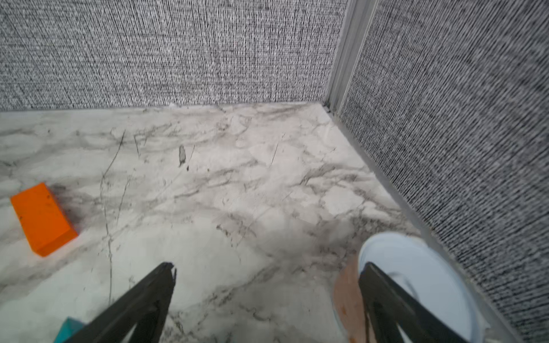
Operator: Is the gripper to the right or left of the teal triangle at pixel (70,326) in the image?
Robot: right
Operator: Toward which side of the frame must the pale round disc at pixel (416,267) be moved to get to the teal triangle at pixel (70,326)? Say left or right.
Robot: left
Operator: which side of the image does the orange bar at pixel (43,218) need to move toward to line up with the gripper?
Robot: right
Operator: Toward the teal triangle at pixel (70,326) in the image: is the orange bar at pixel (43,218) moved up or down?
Robot: down
Operator: Depth from the camera, the orange bar at pixel (43,218) as reference: is the teal triangle at pixel (70,326) farther or closer?
Robot: closer
